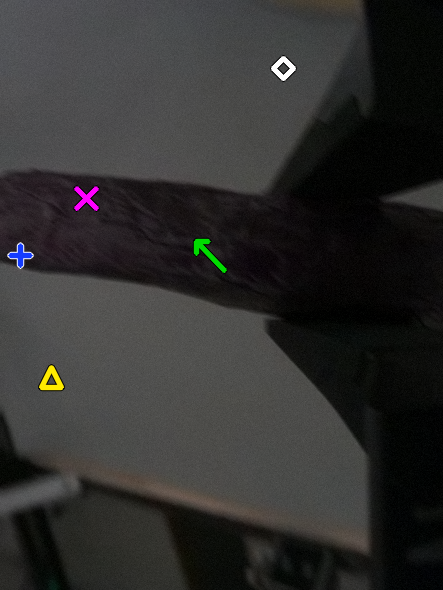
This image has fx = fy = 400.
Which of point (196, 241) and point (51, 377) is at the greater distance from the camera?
point (51, 377)
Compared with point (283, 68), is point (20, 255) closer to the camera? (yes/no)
Yes.
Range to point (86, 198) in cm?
9.0
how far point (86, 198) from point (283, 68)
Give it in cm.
20.0
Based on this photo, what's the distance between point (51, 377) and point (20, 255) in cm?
41.7
